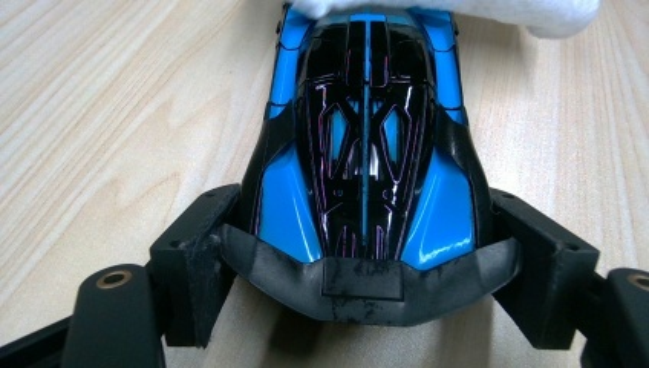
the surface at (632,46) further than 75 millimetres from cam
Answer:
Yes.
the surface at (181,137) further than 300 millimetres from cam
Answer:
No.
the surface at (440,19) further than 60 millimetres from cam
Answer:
Yes.
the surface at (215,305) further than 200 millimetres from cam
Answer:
No.
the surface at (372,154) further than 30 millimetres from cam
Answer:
Yes.
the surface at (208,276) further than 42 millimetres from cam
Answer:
Yes.
